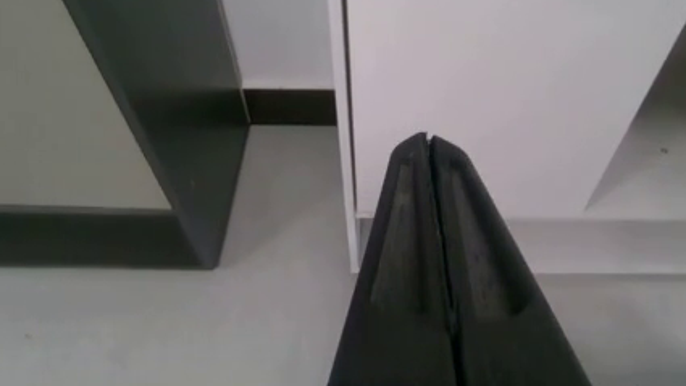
Taking depth into account, the point at (596, 58) and the point at (307, 331) are 41 centimeters apart.
In camera coordinates, the pale floor at pixel (113, 348) has a depth of 61 centimeters.
Going straight from the point at (73, 264) to the pale floor at pixel (113, 348) covers 12 centimeters.
